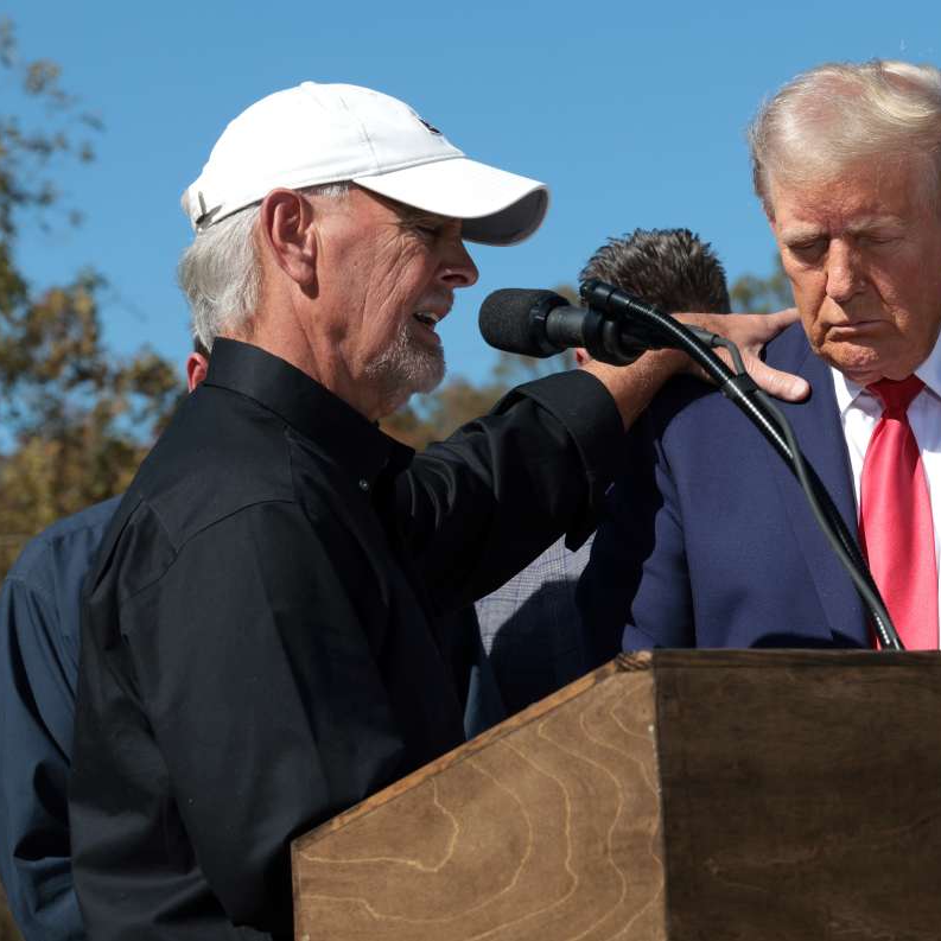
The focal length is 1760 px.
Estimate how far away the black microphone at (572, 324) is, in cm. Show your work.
Opposite edges: (479, 331), (648, 346)
True size parallel to the image plane ≈ 26.6 cm
Size in pixels = √((648 - 479)² + (346 - 331)²) = 170 px
Depth = focal length × true size / size in pixels = 1760 × 26.6 / 170 = 275.4 cm
